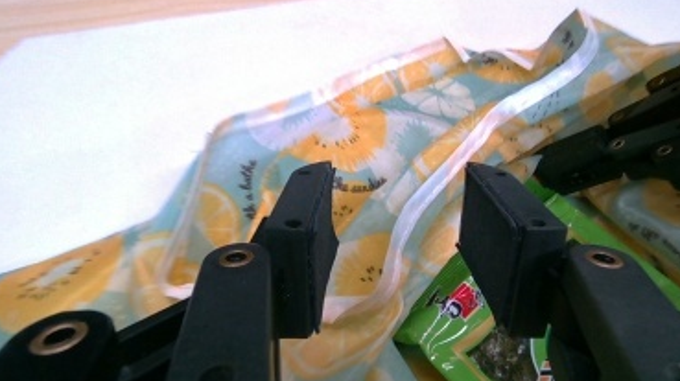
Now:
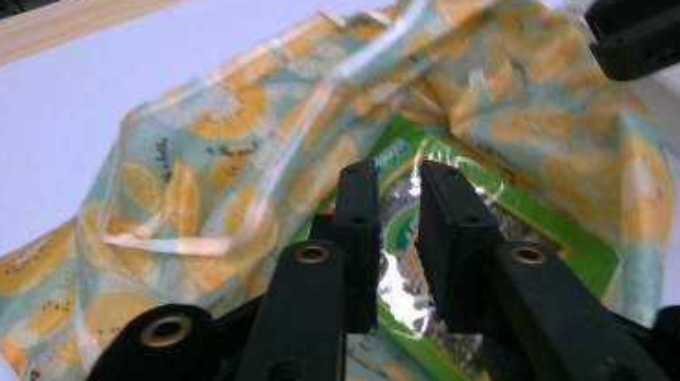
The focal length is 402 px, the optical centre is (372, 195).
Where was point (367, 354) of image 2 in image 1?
out of view
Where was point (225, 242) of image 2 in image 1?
[337, 303]
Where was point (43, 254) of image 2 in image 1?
[73, 278]
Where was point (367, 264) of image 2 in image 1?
on the gripper
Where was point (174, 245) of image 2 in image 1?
hidden
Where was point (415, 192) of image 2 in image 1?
hidden
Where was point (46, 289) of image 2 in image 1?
hidden
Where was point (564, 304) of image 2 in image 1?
on the gripper
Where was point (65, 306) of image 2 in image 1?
hidden
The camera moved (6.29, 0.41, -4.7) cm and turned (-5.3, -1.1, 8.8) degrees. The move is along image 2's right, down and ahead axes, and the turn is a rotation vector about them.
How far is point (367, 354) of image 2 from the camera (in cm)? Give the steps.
In image 1: out of view, so can't triangulate
Depth: about 17.0 cm
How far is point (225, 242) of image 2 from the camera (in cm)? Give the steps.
In image 1: (337, 303)
Lens distortion: small
Without the rotation = (337, 303) rotated by (5.3, 1.1, -8.8) degrees = (359, 267)
Shift in x = 359 - 225 = 134 px
Pixels from centre = 359 - 372 = -13 px
Depth = (focal length * move right - pixels from centre * move ahead) / shift = (402 * 6.29 - (-13) * (-4.7)) / 134 = (2528.58 - 61.1) / 134 = 2467.48 / 134 = 18.4 cm
